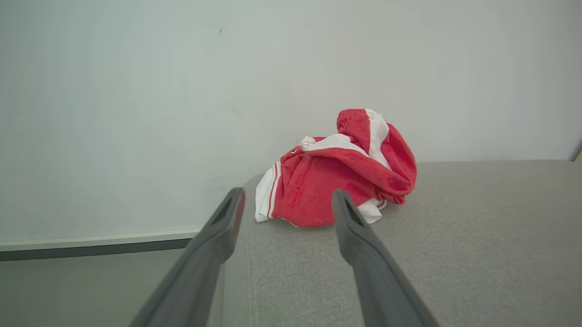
1. Estimate the camera's range to the clothing located at (345, 181). Measure in cm.
28.8
2. What's the distance to the seat located at (477, 227) from the camera position, in cm?
29.5
3. Tell me the distance from the camera to point (95, 151). Measure in cm.
50.9
4. Between point (404, 148) and point (198, 54), which is further from where the shot was taken?
point (198, 54)
5. Tell me which of point (276, 153) and point (351, 151) sits nearer to the lens.
point (351, 151)
6. I need to know: is point (333, 56) over 75 cm from the camera? Write 1 for yes and 0 for no.
0
7. What depth does the camera see point (135, 169) at, in cm?
55.0
8. Calculate the distance from point (404, 148) to the seat located at (477, 227). Measure in cm.
14.7
